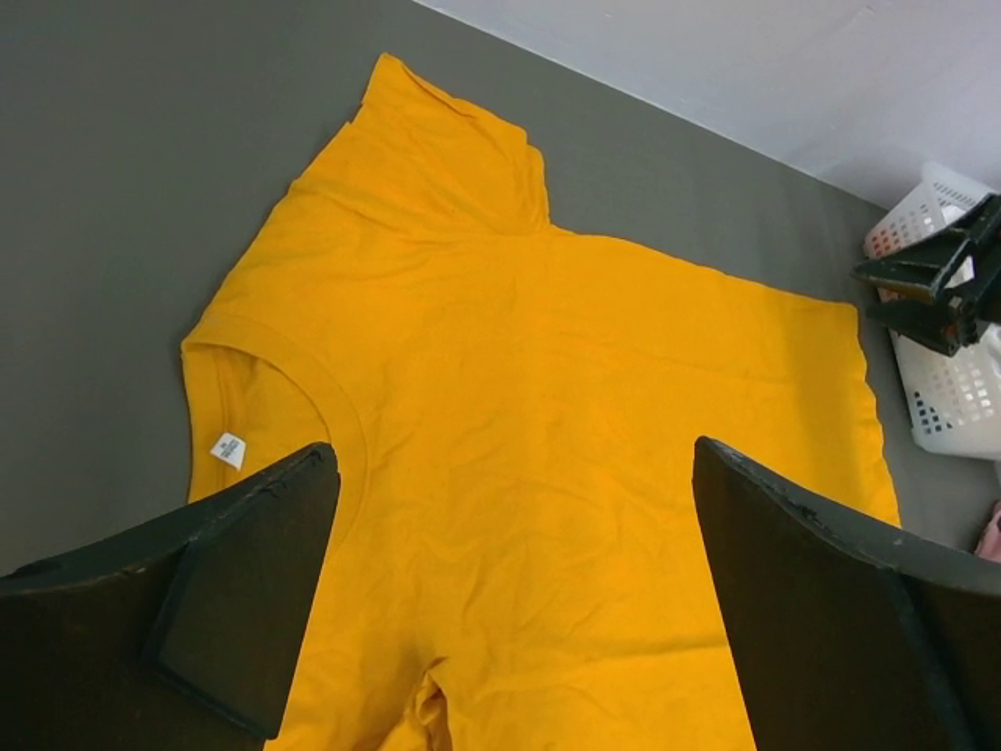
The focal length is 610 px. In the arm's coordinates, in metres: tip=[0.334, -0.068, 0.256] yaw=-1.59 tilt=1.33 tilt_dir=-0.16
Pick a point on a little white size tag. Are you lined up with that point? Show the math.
Little white size tag: at (227, 449)
Spot straight below the gripper: (314, 564)
Error right in the image ≈ -0.056 m
Error up in the image ≈ 0.053 m
Image right, in the arm's axes = (cos(yaw), sin(yaw)) = (cos(-1.59), sin(-1.59)) = (-0.019, -1.000)
Image up, in the arm's axes = (-sin(yaw), cos(yaw)) = (1.000, -0.019)
Move = error right * image right + error up * image up = -0.056 * (-0.019, -1.000) + 0.053 * (1.000, -0.019) = (0.054, 0.055) m
Goal = tip + move = (0.334, -0.068) + (0.054, 0.055) = (0.388, -0.013) m
Length of the move = sqrt(0.054^2 + 0.055^2) = 0.077 m
Lined up (within 0.02 m)? 0.077 >= 0.02, so no
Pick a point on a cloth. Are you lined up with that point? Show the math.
Cloth: at (512, 376)
Spot straight below the gripper: (314, 564)
Error right in the image ≈ 0.121 m
Error up in the image ≈ 0.138 m
Image right, in the arm's axes = (cos(yaw), sin(yaw)) = (cos(-1.59), sin(-1.59)) = (-0.019, -1.000)
Image up, in the arm's axes = (-sin(yaw), cos(yaw)) = (1.000, -0.019)
Move = error right * image right + error up * image up = 0.121 * (-0.019, -1.000) + 0.138 * (1.000, -0.019) = (0.136, -0.124) m
Goal = tip + move = (0.334, -0.068) + (0.136, -0.124) = (0.470, -0.192) m
Length of the move = sqrt(0.136^2 + (-0.124)^2) = 0.184 m
Lined up (within 0.02 m)? 0.184 >= 0.02, so no
